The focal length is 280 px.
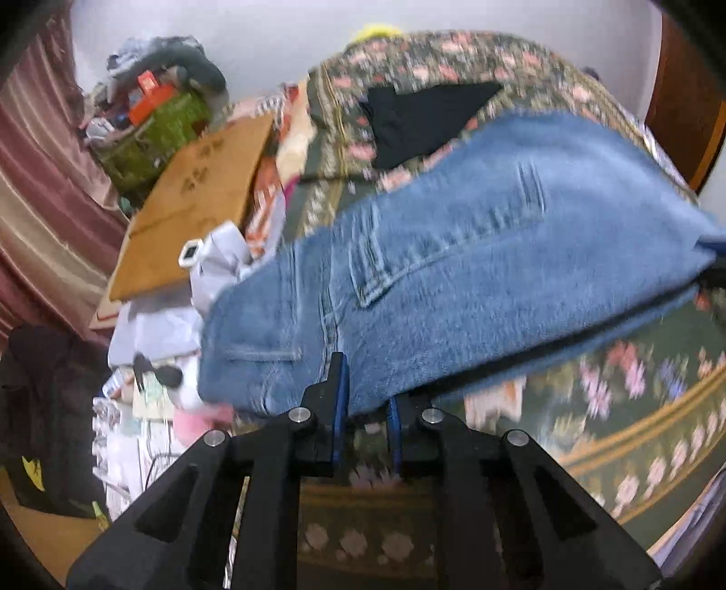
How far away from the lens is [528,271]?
106mm

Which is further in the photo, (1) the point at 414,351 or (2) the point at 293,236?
(2) the point at 293,236

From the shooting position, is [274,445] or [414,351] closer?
[274,445]

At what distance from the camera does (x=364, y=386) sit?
106 mm

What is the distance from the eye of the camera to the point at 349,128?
436 millimetres

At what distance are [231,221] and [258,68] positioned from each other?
4.418ft

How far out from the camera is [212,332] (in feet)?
0.557

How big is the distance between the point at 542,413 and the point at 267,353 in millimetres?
140

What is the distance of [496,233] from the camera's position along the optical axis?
12.6 cm

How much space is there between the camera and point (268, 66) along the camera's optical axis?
3.489 feet

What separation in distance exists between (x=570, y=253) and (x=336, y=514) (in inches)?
6.08

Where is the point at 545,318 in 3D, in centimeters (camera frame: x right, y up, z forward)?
(7.0, -1.0, 9.1)

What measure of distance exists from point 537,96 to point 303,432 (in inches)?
19.88

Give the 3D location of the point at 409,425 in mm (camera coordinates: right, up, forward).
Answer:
(14, -39, 76)

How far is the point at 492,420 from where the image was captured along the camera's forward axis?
8.7 cm

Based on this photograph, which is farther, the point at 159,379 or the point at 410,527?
the point at 159,379

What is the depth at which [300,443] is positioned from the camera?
7.0cm

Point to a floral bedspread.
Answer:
[635, 408]
